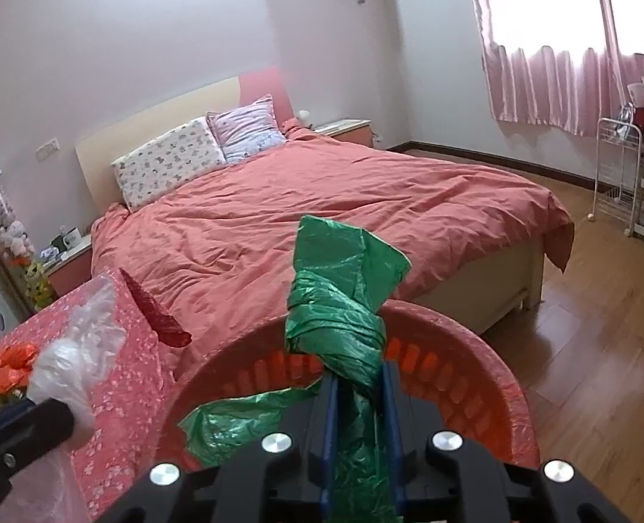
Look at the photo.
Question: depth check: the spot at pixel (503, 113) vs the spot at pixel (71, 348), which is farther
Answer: The spot at pixel (503, 113).

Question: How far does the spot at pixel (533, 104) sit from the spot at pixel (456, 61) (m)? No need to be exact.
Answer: Approx. 0.7 metres.

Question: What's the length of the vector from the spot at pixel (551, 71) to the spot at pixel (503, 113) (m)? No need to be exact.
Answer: Approx. 0.5 metres.

